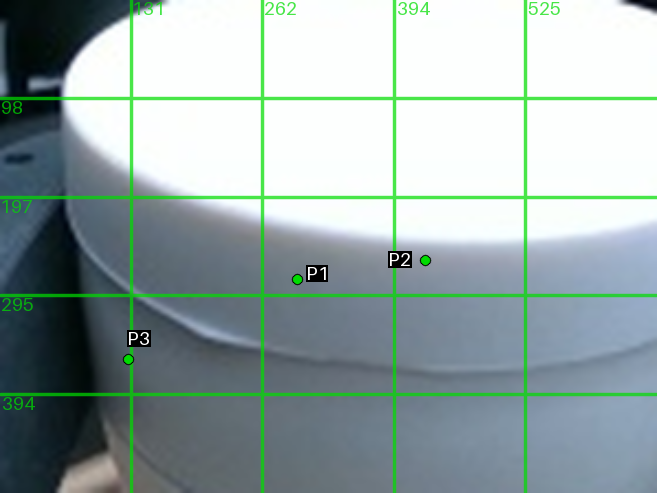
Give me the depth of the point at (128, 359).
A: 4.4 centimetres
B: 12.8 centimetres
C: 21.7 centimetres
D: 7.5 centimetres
D
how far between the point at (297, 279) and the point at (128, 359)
1.9 centimetres
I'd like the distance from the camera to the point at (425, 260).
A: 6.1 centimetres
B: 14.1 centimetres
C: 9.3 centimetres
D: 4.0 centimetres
A
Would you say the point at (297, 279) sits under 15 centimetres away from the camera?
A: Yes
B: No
A
